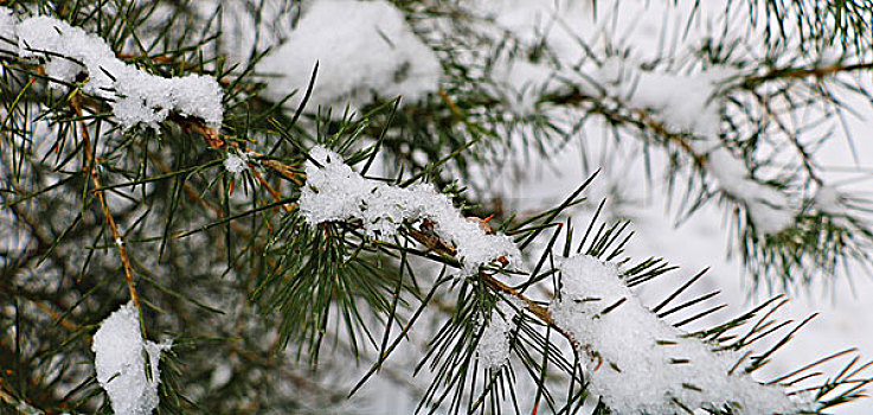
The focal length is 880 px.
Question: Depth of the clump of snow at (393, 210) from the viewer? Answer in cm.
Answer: 34.9 centimeters

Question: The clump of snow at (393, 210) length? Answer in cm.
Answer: 9.0 centimeters

